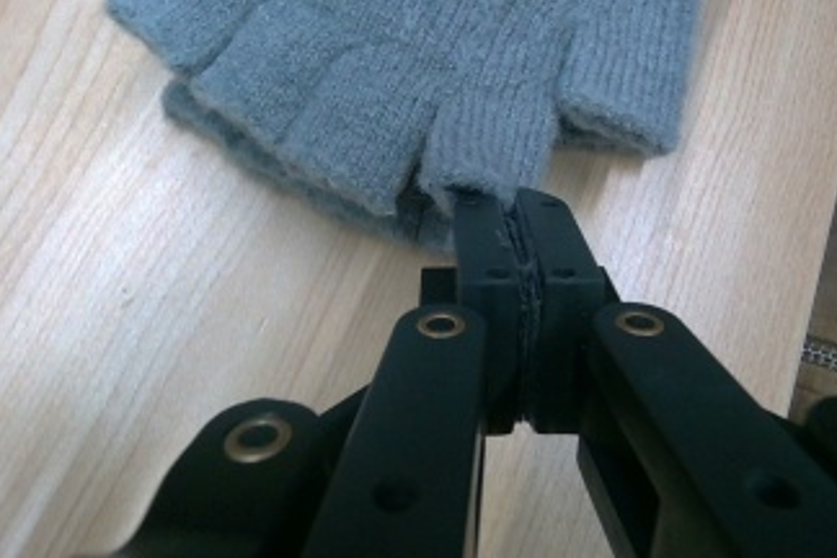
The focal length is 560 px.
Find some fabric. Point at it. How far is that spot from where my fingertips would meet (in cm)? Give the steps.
Where the fingertips would meet: pixel (492, 224), depth: about 10.8 cm
Fabric: pixel (388, 60), depth: about 13.6 cm
Forward = object depth - fingertip depth = 13.6 - 10.8 = 2.8 cm
Right of the fingertips: about -2.4 cm
Down from the fingertips: about -4.1 cm
Total distance = sqrt(forward^2 + right^2 + down^2) = sqrt(2.8^2 + (-2.4)^2 + (-4.1)^2) = 5.5 cm
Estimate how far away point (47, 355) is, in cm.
12.2
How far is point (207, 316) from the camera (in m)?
0.127
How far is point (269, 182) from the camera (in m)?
0.135
